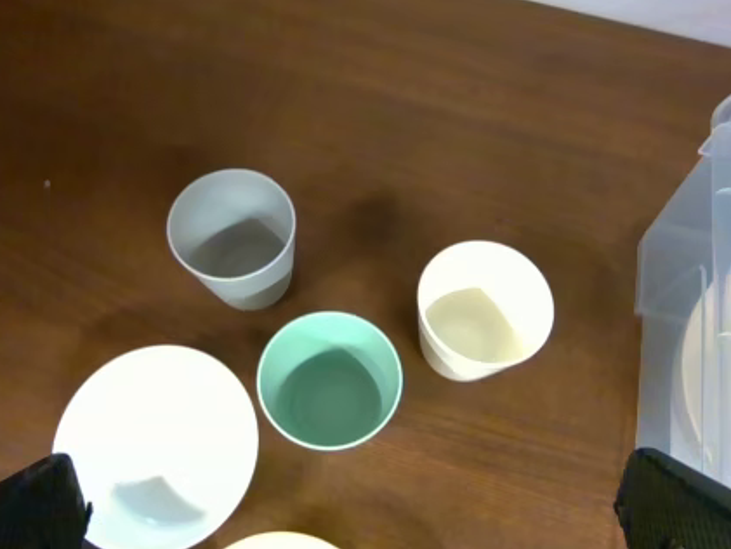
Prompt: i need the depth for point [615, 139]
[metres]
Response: Estimated at 0.477 m.

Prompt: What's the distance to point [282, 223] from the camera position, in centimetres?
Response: The camera is 37.8 cm from point [282, 223].

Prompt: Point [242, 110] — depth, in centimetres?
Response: Maybe 48.7 cm.

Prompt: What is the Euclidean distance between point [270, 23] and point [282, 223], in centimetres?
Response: I'd say 25.3 cm.

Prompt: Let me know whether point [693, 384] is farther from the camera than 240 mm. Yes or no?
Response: Yes

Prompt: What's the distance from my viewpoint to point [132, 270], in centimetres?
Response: The camera is 42.6 cm from point [132, 270].

